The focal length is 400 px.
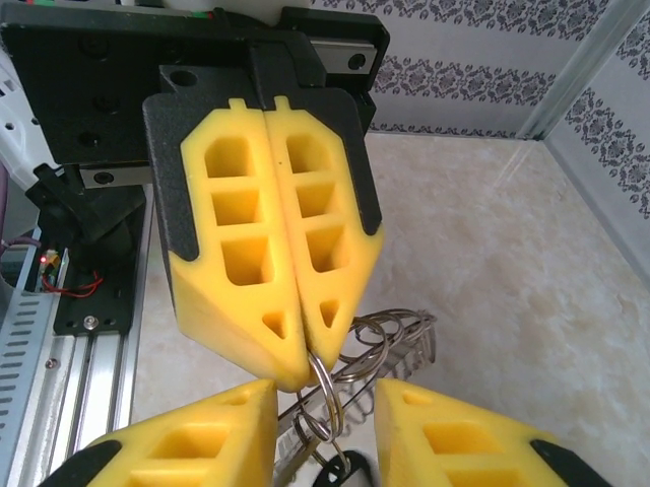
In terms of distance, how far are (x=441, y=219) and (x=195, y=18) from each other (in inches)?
21.18

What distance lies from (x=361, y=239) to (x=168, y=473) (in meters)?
0.062

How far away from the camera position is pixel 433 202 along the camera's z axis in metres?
0.621

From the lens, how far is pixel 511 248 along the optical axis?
0.594 metres

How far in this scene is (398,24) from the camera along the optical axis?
2.042 feet

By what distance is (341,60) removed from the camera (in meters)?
0.131

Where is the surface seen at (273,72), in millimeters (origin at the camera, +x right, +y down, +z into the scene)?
(-13, -45, 102)

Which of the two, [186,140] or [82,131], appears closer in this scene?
[186,140]

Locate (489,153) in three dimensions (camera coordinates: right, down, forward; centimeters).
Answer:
(30.0, -17.2, 72.8)

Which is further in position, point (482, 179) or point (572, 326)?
point (482, 179)

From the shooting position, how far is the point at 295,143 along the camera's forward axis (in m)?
0.100

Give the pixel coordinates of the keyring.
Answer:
[378,357]

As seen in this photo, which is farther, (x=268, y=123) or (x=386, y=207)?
(x=386, y=207)

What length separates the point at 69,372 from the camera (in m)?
0.382

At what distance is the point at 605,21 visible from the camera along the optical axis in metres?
0.666

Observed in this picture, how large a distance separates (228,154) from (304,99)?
0.081 ft

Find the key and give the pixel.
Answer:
(340,474)

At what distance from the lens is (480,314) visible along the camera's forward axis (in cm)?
51.3

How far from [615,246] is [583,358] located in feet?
0.811
